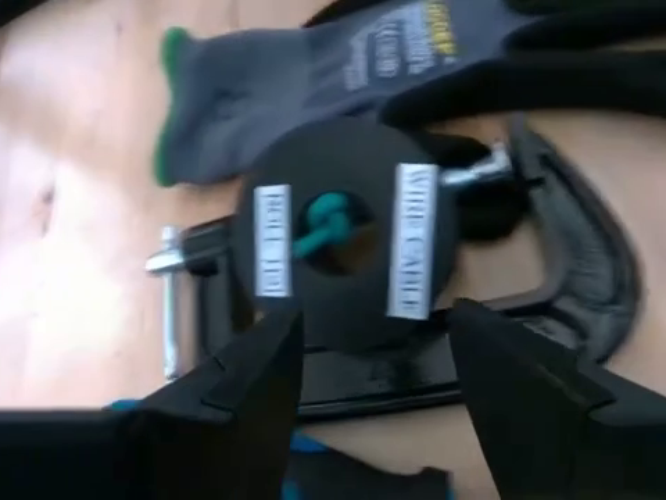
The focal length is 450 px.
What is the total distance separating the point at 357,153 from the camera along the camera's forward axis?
147 millimetres

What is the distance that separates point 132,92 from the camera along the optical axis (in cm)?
27.3

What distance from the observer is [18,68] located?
1.130 feet

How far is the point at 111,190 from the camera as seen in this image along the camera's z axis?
0.246 meters

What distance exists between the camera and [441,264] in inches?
5.21

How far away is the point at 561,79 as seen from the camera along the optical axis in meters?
0.157

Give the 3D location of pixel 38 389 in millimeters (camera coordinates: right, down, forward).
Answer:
(-140, 66, 213)

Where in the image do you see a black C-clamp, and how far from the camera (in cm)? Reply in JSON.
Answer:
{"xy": [584, 264], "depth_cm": 13.2}

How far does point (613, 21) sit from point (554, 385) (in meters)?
0.153

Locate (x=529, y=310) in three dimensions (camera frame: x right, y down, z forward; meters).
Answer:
(0.058, 0.018, 0.133)

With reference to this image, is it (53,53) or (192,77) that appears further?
(53,53)

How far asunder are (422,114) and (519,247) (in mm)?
65

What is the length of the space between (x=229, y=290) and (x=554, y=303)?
0.380 feet

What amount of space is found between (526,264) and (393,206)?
0.174 ft

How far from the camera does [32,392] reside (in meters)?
0.213

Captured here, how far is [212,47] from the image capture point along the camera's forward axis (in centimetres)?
22.6

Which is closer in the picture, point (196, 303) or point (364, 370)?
point (364, 370)

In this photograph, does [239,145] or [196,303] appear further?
[239,145]

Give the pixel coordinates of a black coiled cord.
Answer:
[342, 236]

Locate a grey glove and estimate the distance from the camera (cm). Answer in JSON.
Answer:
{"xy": [308, 70], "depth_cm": 20.2}
